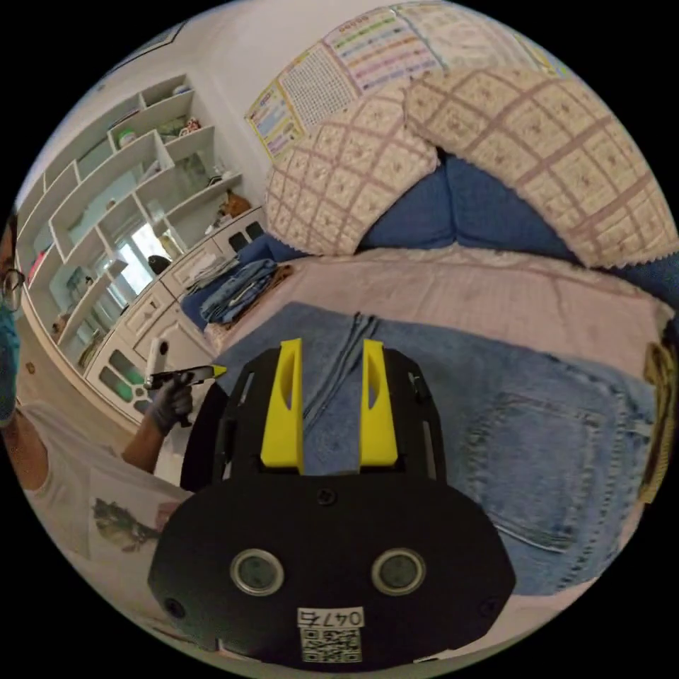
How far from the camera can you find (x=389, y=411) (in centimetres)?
7.5

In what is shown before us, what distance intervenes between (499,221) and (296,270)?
2.791 ft

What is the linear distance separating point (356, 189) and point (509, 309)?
621 millimetres

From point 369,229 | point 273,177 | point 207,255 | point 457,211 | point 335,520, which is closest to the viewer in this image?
point 335,520

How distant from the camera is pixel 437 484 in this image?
0.151 feet

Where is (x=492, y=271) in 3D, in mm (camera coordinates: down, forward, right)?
(-178, 390, 381)

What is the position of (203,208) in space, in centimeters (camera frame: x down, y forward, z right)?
(-133.1, 140.3, -135.0)

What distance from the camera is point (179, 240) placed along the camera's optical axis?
1.172m

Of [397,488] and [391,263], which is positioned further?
[391,263]

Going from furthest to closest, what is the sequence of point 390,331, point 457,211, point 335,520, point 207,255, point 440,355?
point 207,255
point 457,211
point 390,331
point 440,355
point 335,520

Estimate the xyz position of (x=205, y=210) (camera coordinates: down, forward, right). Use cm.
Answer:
(-132.0, 143.2, -133.8)

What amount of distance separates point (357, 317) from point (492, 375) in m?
0.297

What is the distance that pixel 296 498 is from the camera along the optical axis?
1.72 inches

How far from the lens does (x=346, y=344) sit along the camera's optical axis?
40.7 cm

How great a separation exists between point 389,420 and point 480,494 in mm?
213

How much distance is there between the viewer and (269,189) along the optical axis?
0.944 m

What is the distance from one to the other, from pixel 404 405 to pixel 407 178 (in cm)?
68.9

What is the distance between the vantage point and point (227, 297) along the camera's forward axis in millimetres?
831

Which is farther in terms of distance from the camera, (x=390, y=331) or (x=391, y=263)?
(x=391, y=263)

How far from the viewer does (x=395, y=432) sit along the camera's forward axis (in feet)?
0.224

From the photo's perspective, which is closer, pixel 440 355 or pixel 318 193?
pixel 440 355

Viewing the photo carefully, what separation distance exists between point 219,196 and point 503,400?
2.330 metres

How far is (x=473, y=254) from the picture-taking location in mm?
475
